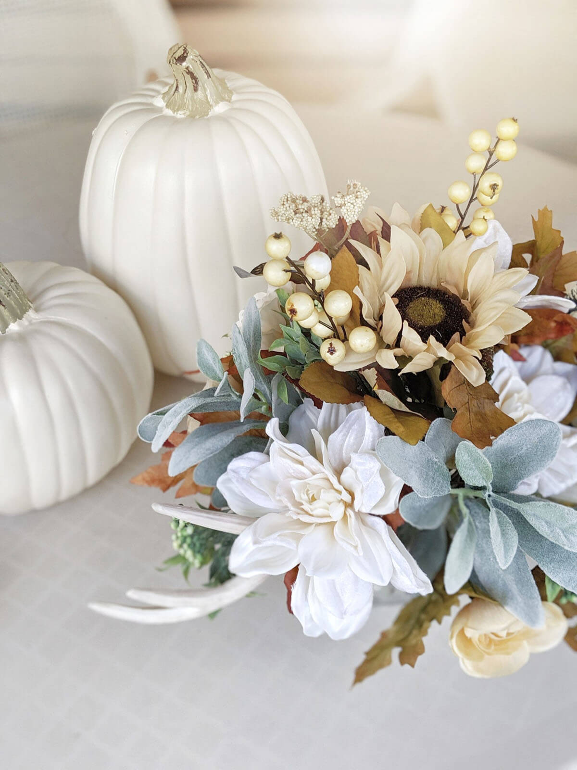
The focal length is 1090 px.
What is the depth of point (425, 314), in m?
0.57
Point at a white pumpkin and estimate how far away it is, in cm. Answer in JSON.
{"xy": [191, 200], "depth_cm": 80.4}
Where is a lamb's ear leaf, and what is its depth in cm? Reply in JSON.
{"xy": [507, 579], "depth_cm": 60.0}
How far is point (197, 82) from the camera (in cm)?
80.8
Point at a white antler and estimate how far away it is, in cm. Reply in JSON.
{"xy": [179, 601], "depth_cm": 72.2}
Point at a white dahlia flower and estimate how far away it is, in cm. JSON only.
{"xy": [321, 518], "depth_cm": 58.0}
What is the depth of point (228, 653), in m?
0.76
